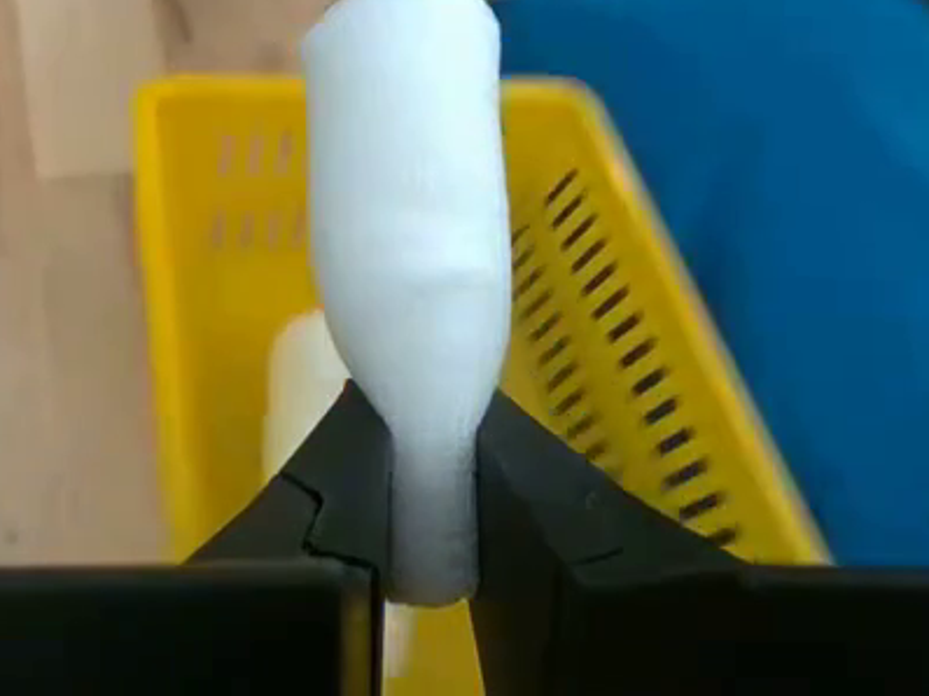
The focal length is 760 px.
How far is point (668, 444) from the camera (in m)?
0.162
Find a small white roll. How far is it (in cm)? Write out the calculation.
Position in the image: (400, 52)
Edges: (322, 297), (506, 289)
Span in pixels = √((506 - 322)² + (297 - 289)²) = 184 px
Physical span ≈ 2.3 cm
Depth = focal length × physical span / span in pixels = 760 × 2.3 / 184 = 9.5 cm
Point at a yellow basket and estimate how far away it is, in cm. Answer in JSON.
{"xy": [619, 372], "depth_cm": 17.5}
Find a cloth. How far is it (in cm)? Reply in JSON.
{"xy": [883, 206], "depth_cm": 17.8}
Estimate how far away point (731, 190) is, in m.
0.185
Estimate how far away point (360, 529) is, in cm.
6.4
